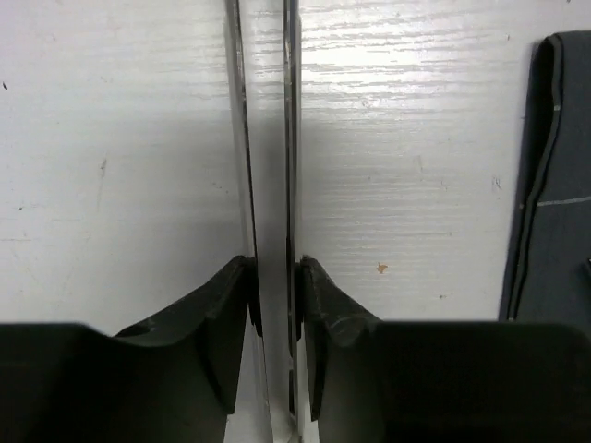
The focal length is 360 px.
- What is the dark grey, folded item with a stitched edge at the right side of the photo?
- A piece of folded fabric
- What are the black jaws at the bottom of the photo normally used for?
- They are used to grip and hold objects.
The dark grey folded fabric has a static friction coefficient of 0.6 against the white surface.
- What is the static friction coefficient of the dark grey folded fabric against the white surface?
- 0.6
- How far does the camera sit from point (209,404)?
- ~79 mm
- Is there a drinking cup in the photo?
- No, there is no cup.
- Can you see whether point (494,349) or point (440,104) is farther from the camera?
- point (440,104)
